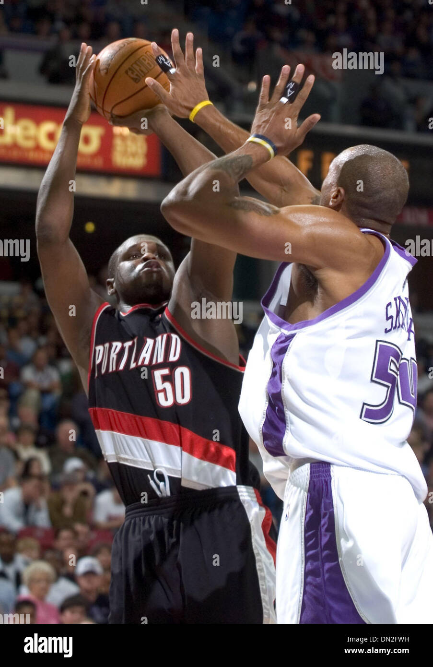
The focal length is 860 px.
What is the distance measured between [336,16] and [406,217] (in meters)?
3.95

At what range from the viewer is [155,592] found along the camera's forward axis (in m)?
2.93

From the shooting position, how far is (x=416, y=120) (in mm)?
11000

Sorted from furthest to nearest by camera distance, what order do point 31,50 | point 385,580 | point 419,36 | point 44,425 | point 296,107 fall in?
point 419,36
point 31,50
point 44,425
point 296,107
point 385,580

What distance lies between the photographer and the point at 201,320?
3.13 meters

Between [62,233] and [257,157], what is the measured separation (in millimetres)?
1001

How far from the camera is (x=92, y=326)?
3.37 m

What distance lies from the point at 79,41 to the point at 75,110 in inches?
294

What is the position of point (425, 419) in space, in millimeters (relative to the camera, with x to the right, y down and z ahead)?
(2338, 957, 9594)

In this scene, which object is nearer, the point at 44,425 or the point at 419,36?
the point at 44,425

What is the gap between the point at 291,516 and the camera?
254 cm

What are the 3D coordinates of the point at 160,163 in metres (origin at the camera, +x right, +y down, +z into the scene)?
(-0.62, -1.89, 9.55)

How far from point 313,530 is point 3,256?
32.8 ft

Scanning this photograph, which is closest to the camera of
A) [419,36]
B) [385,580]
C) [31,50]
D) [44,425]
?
[385,580]

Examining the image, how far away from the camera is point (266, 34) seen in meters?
12.1

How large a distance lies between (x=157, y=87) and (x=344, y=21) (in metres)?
10.4

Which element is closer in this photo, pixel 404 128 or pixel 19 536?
pixel 19 536

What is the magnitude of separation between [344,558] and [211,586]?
640mm

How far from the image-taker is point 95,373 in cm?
327

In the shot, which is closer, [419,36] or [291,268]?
[291,268]

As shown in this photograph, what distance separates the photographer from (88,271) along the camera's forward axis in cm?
1233

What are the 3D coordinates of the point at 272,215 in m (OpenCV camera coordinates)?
(0.16, -0.35, 2.52)

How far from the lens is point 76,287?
133 inches
